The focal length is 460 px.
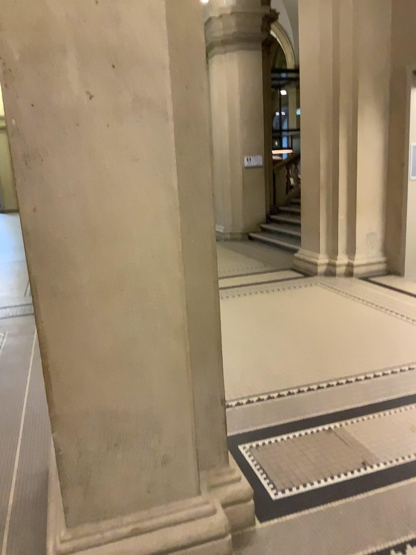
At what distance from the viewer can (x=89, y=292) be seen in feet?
5.34

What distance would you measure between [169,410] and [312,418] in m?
1.45

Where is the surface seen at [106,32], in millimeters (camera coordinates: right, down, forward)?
(-324, -766, 1481)

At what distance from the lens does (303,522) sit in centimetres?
210

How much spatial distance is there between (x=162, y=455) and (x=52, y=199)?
1072 mm

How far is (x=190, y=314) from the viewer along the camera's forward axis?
187 cm

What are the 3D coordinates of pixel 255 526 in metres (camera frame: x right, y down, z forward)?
(0.22, 1.14, 2.07)

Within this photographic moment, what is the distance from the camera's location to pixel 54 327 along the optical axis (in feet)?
5.29

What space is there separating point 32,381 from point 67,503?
216 centimetres

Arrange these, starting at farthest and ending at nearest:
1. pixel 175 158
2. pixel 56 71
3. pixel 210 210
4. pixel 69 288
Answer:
pixel 210 210, pixel 175 158, pixel 69 288, pixel 56 71

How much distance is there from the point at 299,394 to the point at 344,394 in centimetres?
32

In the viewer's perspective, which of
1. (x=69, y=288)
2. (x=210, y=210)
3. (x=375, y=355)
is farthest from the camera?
(x=375, y=355)

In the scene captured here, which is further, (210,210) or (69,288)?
(210,210)

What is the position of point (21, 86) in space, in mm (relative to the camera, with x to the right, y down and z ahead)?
(-580, -577, 1444)

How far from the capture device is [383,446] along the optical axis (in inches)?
103

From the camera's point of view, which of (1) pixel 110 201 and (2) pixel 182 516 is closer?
(1) pixel 110 201

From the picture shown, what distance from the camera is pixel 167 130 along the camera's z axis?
159 centimetres

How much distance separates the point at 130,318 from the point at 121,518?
0.81m

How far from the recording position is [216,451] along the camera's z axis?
2.10 m

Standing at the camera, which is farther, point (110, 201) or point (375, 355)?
point (375, 355)

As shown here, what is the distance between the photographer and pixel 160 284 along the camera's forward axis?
1.69 meters

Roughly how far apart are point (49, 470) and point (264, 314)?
11.2ft

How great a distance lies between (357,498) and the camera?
2.23m
